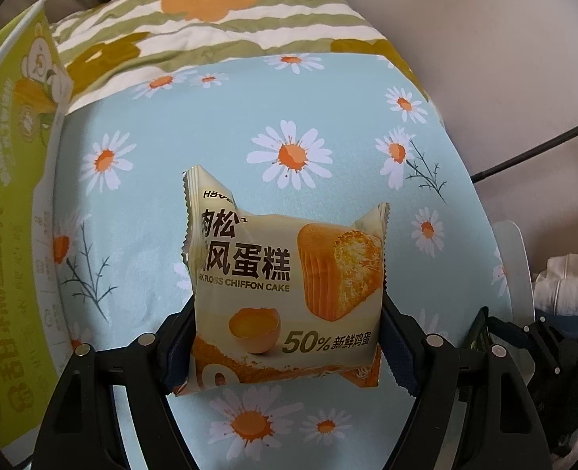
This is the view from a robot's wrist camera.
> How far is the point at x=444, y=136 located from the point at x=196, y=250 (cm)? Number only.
26.7
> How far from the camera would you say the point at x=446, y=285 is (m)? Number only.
0.180
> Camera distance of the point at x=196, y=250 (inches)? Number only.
3.7
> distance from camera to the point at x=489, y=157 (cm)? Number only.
49.7
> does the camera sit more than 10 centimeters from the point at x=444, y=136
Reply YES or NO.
YES.
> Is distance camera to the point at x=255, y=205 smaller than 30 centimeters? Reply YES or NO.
YES.
